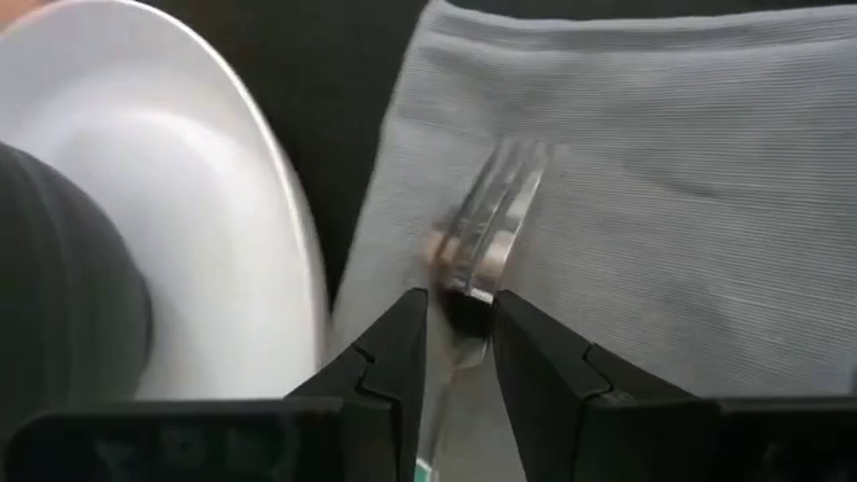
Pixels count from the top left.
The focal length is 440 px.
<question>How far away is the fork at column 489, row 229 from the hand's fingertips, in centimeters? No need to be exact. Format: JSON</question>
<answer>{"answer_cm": 2}</answer>
